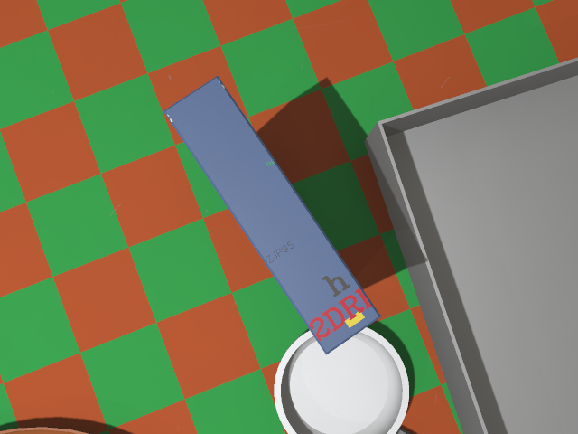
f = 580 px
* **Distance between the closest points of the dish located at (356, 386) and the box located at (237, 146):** 0.6 cm
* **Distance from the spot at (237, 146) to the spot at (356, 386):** 19.7 cm
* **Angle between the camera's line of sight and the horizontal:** 85 degrees
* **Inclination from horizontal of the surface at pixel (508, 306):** 0 degrees
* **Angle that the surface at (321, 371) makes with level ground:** 0 degrees
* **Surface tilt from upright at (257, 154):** 90 degrees
